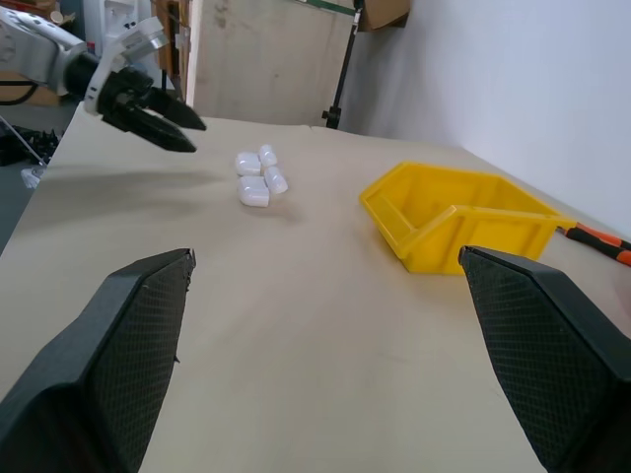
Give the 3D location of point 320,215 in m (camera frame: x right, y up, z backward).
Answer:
(0.013, 0.024, -0.443)

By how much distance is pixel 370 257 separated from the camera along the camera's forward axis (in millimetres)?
381

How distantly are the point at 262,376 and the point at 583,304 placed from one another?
0.629ft

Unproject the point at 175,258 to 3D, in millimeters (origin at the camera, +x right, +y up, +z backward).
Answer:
(-32, -5, -93)

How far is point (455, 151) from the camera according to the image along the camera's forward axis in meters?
0.883

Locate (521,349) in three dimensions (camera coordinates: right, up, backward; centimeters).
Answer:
(4.2, -2.2, -7.6)

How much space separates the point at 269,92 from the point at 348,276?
2.781ft

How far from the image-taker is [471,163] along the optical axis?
0.831m

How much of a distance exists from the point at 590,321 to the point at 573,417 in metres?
0.016

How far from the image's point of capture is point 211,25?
3.024 feet

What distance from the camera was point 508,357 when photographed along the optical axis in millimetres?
80

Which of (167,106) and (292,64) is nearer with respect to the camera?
(167,106)

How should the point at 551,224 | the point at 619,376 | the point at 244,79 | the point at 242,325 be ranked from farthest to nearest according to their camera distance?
the point at 244,79
the point at 551,224
the point at 242,325
the point at 619,376

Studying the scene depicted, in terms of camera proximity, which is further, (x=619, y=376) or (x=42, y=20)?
(x=42, y=20)

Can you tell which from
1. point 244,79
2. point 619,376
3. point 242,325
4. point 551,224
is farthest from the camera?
point 244,79

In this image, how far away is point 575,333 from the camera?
0.206ft

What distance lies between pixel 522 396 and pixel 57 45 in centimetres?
45.6

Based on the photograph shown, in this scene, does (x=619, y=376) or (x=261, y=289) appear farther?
(x=261, y=289)

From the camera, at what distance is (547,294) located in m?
0.070

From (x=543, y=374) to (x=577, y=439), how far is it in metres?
0.011

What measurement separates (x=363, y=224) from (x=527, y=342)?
37.2 cm

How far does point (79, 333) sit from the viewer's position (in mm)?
61

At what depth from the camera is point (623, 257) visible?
499mm
